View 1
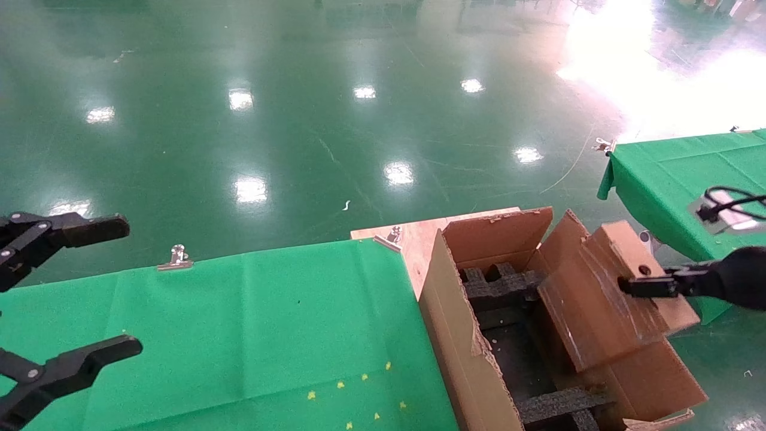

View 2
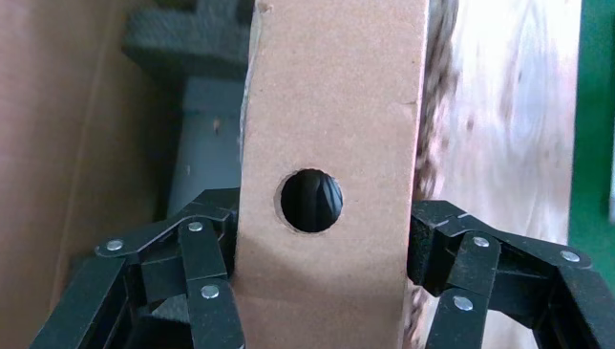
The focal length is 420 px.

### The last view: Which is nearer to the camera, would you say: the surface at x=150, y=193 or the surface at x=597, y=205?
the surface at x=150, y=193

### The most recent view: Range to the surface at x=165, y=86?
approximately 0.50 m

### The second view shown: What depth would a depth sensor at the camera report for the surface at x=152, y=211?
approximately 0.51 m

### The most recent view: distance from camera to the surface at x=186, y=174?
approximately 0.48 m

